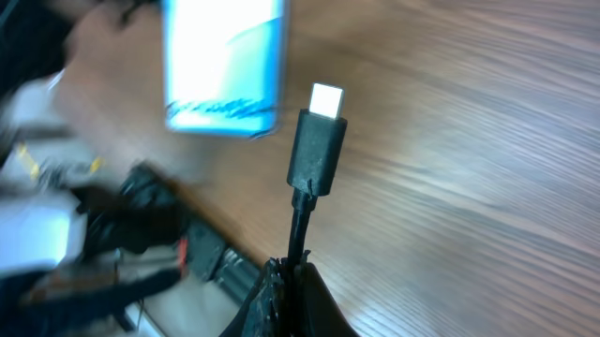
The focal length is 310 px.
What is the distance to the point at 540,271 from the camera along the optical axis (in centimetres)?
26.4

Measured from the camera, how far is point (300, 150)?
3.42 inches

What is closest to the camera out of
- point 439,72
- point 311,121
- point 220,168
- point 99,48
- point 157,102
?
point 311,121

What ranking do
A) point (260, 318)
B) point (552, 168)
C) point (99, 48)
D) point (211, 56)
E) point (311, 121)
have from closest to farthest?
point (260, 318), point (311, 121), point (211, 56), point (552, 168), point (99, 48)

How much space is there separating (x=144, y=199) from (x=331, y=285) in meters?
0.330

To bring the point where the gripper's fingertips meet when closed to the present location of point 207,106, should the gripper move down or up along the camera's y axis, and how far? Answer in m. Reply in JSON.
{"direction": "up", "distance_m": 0.070}

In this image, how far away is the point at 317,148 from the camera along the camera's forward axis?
85 mm

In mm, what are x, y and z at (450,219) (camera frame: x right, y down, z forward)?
(152, 52, 301)

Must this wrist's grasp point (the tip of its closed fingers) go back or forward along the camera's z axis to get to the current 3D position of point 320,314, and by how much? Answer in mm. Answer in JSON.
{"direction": "back", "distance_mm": 32}

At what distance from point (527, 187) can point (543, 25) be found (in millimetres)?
151

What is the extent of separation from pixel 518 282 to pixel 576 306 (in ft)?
0.131

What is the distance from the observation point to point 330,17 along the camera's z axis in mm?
386

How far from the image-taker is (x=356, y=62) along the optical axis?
36.4 centimetres

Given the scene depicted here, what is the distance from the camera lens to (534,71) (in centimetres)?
27.9

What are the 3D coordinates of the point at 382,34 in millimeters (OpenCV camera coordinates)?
(98, -155, 352)

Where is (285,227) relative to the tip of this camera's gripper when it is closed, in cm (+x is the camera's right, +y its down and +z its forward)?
(-1.5, 4.1, 29.4)

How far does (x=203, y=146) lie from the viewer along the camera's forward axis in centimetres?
47.0

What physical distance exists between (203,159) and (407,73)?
31.1cm

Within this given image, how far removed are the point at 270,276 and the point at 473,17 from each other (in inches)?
13.64

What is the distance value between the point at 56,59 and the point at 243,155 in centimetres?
23.8

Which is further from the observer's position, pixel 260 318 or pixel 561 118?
pixel 561 118

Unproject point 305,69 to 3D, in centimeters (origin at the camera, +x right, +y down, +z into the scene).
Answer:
(1.0, -12.7, 39.6)

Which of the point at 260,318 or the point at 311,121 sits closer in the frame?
the point at 260,318

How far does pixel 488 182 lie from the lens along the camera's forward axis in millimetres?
288

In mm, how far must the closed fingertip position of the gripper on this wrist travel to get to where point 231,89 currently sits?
112

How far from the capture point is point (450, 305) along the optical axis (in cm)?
29.4

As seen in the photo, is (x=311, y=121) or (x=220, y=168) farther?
(x=220, y=168)
